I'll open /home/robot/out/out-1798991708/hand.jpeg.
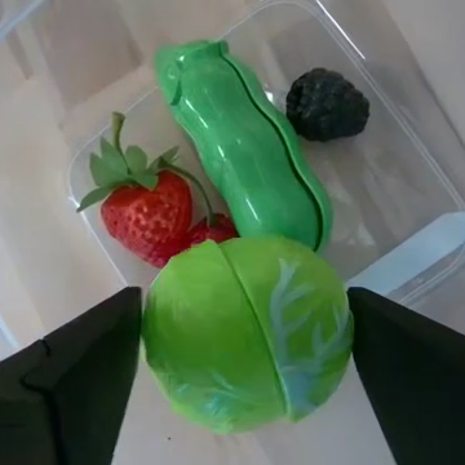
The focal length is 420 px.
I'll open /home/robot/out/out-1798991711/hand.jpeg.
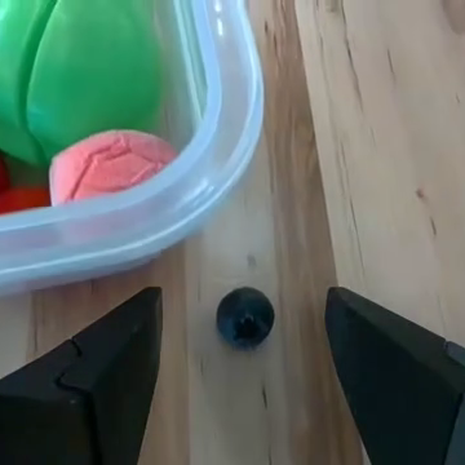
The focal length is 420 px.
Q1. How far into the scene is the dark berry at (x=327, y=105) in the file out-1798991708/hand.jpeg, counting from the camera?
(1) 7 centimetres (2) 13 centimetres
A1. 2

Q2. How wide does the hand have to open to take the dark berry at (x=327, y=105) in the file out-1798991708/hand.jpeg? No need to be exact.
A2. 3 centimetres

